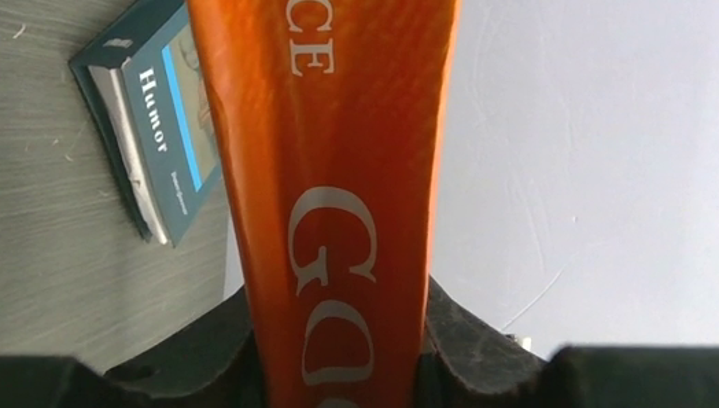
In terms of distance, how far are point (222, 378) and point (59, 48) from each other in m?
0.369

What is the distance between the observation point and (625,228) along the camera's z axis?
63.7 cm

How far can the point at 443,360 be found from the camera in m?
0.080

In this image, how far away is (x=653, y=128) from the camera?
2.029 ft

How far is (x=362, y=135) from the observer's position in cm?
7.1

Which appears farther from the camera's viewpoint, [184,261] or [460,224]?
[460,224]

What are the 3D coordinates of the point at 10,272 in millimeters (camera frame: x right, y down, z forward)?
(-211, 41, 354)

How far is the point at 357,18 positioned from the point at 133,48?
37.7 centimetres

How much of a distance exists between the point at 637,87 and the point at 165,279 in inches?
20.11

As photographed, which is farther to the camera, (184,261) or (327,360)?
(184,261)

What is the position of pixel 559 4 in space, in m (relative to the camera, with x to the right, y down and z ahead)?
(0.209, -0.209, 0.618)

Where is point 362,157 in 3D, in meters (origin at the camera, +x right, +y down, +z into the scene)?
(0.000, -0.006, 0.072)

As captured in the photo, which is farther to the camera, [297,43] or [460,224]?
[460,224]

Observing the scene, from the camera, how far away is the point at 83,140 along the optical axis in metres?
0.409

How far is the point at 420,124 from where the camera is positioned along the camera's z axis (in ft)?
0.227

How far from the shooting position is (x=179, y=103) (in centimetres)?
46.5

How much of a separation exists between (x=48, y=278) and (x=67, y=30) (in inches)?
6.41

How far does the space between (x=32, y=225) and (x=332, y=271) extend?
0.354m

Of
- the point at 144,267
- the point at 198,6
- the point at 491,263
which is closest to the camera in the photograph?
the point at 198,6

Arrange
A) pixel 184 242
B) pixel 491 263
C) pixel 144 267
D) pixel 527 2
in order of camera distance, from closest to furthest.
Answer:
1. pixel 144 267
2. pixel 184 242
3. pixel 527 2
4. pixel 491 263

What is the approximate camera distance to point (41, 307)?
0.386 m

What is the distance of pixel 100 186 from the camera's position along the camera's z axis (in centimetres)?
43.3

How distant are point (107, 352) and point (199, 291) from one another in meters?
0.162
